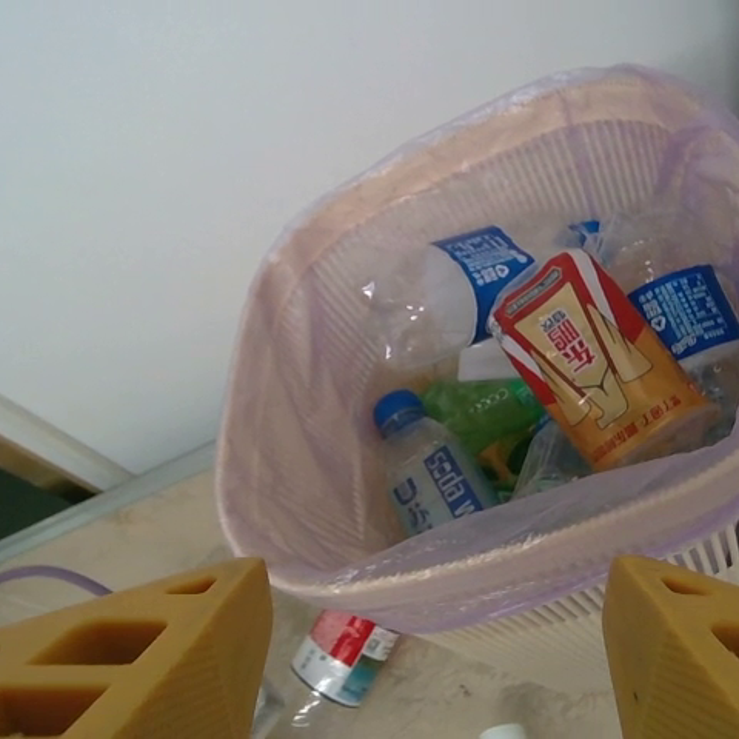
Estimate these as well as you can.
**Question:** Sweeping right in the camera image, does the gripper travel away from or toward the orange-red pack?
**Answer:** toward

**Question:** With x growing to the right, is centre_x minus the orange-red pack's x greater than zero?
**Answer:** no

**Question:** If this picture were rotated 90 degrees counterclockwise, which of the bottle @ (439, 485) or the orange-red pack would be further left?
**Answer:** the orange-red pack

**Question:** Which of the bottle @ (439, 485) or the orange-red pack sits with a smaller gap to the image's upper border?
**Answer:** the orange-red pack

